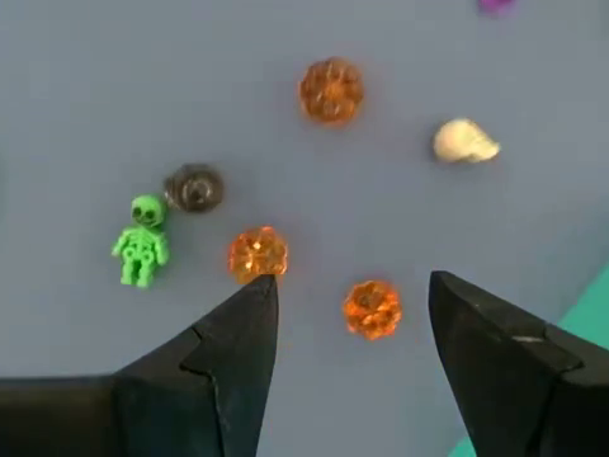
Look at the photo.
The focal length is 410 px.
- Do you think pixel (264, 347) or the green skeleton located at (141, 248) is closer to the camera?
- Pixel (264, 347).
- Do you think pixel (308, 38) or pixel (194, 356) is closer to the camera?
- Pixel (194, 356).
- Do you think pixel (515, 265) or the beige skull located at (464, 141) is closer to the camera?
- The beige skull located at (464, 141).
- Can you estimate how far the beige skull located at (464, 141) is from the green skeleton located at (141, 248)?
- Approximately 12.6 cm.
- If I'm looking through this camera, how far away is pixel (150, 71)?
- Approximately 15.1 cm.
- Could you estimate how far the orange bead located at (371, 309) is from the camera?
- Approximately 16.7 cm.
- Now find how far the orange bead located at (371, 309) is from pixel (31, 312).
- Approximately 13.4 cm.
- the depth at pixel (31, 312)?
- Approximately 16.3 cm.
